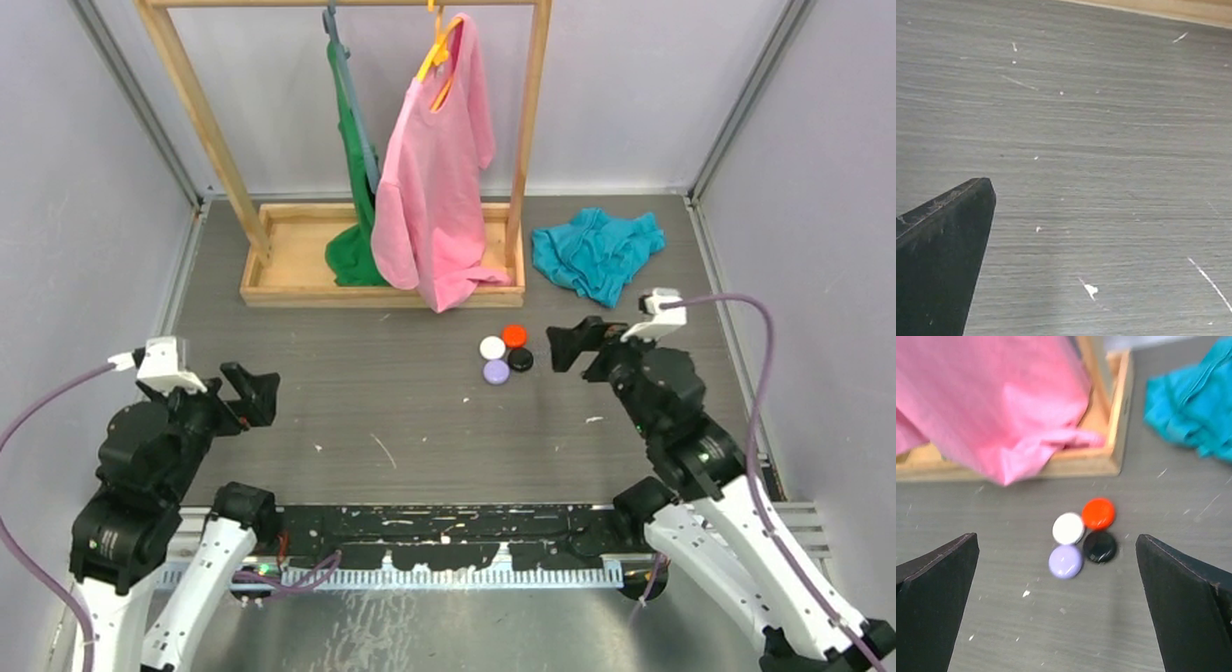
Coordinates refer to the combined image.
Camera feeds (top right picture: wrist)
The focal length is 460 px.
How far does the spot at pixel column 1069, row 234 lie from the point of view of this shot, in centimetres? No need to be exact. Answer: Around 41 cm.
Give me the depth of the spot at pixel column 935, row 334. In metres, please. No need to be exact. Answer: Around 0.11 m.
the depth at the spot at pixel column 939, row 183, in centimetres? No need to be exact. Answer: Around 41 cm.
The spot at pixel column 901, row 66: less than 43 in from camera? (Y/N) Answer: Y.
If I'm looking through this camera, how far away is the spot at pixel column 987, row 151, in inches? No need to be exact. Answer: Around 17 in.
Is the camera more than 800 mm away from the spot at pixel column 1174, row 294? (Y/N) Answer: N.
